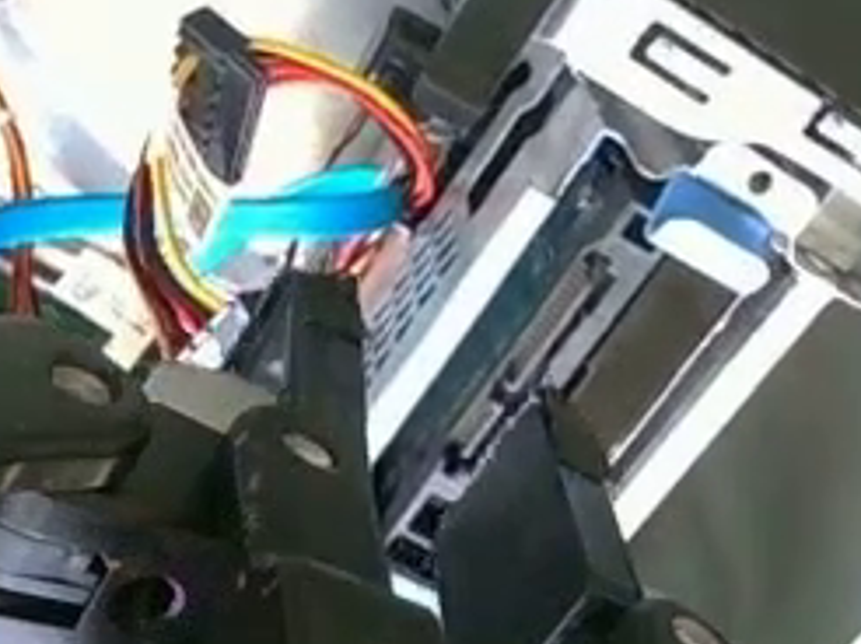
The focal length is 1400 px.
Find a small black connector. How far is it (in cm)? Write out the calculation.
Position in the image: (218, 106)
Endpoints: (222, 19), (222, 180)
Size in the image = 180 - 19 = 161 px
Physical size ~ 2.4 cm
Depth = focal length * physical size / size in the image = 1400 * 2.4 / 161 = 20.9 cm
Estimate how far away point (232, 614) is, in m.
0.099
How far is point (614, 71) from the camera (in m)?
0.165
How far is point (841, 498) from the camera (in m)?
0.270
